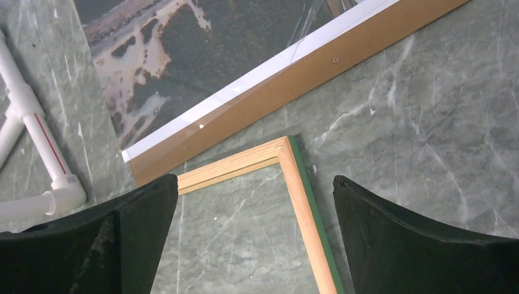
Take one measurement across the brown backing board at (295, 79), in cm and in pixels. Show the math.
Real span ≈ 3.0 cm
Endpoints: (288, 66), (304, 93)
Span in pixels = sqrt((304 - 288)^2 + (93 - 66)^2) = 31 px
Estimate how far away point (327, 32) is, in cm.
23.5
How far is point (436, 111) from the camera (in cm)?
20.7
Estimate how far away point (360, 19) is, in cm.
22.3
